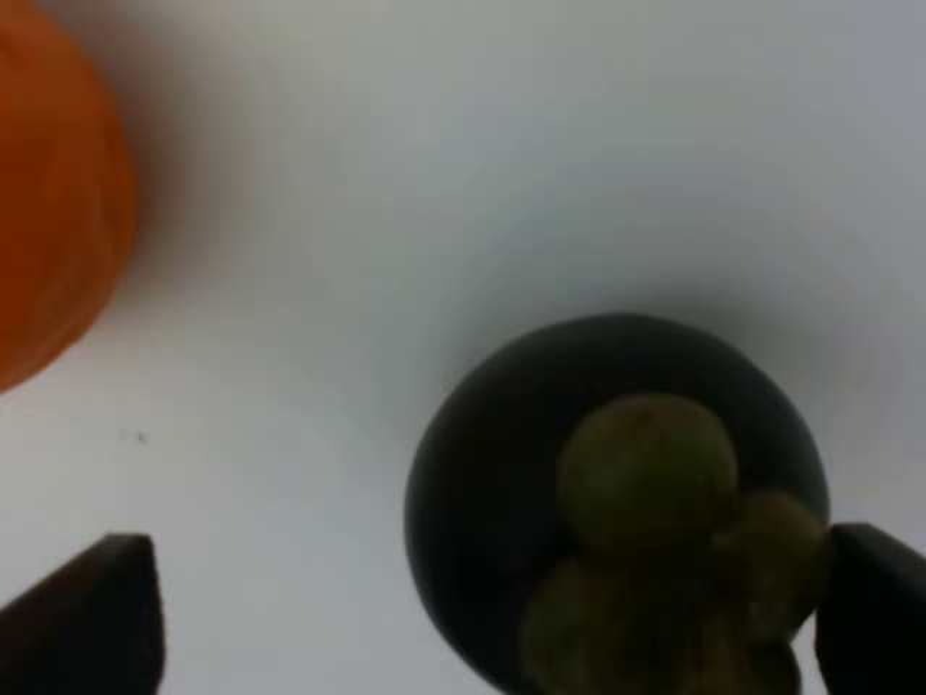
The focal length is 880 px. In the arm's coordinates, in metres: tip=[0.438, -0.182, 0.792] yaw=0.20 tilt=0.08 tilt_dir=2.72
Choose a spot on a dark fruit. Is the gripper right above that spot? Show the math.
Dark fruit: at (624, 508)
Where the gripper would land: (485, 537)
Offset right in the picture ≈ 0.017 m
Offset up in the picture ≈ 0.011 m
Picture right, in the arm's axes = (cos(yaw), sin(yaw)) = (cos(0.20), sin(0.20)) = (0.980, 0.199)
Picture up, in the arm's axes = (-sin(yaw), cos(yaw)) = (-0.199, 0.980)
Move = offset right × picture right + offset up × picture up = 0.017 × (0.980, 0.199) + 0.011 × (-0.199, 0.980) = (0.014, 0.014) m
Goal = tip + move = (0.438, -0.182) + (0.014, 0.014) = (0.452, -0.168) m
Distance to move = √(0.014² + 0.014²) = 0.01980 m
Lined up (within 0.02 m)? 0.01980 < 0.02, so yes
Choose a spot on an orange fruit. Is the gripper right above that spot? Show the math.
Orange fruit: at (51, 219)
Where the gripper would land: (485, 537)
Offset right in the picture ≈ -0.059 m
Offset up in the picture ≈ 0.043 m
Picture right, in the arm's axes = (cos(yaw), sin(yaw)) = (cos(0.20), sin(0.20)) = (0.980, 0.199)
Picture up, in the arm's axes = (-sin(yaw), cos(yaw)) = (-0.199, 0.980)
Move = offset right × picture right + offset up × picture up = -0.059 × (0.980, 0.199) + 0.043 × (-0.199, 0.980) = (-0.066, 0.030) m
Goal = tip + move = (0.438, -0.182) + (-0.066, 0.030) = (0.372, -0.152) m
Distance to move = √((-0.066)² + 0.030²) = 0.072 m
Lined up (within 0.02 m)? 0.072 ≥ 0.02, so no
